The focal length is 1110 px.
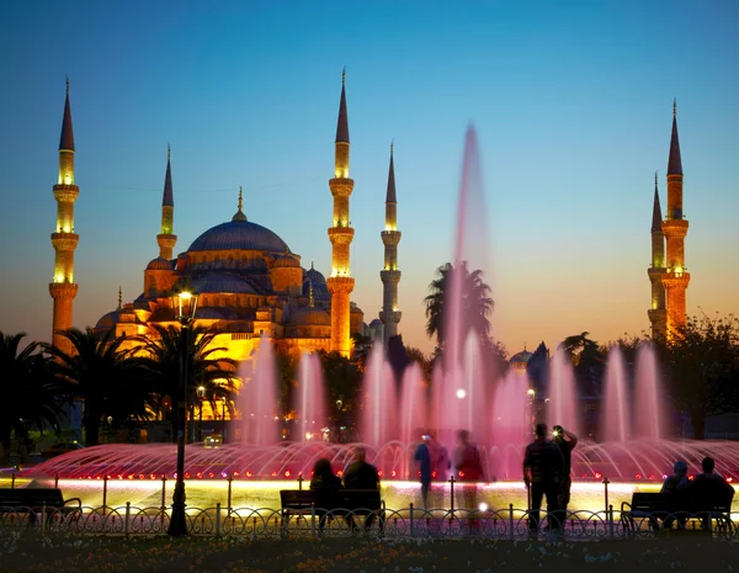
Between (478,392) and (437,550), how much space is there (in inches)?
814

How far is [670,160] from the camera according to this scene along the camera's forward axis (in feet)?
172

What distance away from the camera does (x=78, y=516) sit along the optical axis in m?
11.8

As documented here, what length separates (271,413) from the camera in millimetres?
49969

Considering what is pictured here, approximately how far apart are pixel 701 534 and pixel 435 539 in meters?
2.65

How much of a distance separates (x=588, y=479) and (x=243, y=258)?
56.8 meters

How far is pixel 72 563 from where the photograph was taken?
9602 millimetres

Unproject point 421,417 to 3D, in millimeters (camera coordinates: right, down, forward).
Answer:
(1758, 4386, 37312)

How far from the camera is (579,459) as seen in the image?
74.1 feet

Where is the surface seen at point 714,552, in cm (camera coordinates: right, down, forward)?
(299, 231, 962)

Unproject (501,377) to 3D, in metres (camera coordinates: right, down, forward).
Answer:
(4.92, 3.38, 41.25)

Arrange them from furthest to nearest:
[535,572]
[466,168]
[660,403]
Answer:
[660,403] > [466,168] > [535,572]

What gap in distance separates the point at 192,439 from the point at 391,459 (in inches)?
569

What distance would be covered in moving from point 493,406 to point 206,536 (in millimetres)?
26516

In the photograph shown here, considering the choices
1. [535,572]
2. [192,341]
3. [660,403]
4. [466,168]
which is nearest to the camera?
[535,572]

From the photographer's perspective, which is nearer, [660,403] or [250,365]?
[660,403]

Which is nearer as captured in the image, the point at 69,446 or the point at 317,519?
the point at 317,519

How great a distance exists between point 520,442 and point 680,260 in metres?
29.0

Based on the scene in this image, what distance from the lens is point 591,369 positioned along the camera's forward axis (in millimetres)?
53969

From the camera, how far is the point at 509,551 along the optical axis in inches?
389

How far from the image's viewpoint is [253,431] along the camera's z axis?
149ft

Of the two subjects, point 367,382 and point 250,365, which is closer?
point 367,382

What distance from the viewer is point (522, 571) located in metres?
9.02
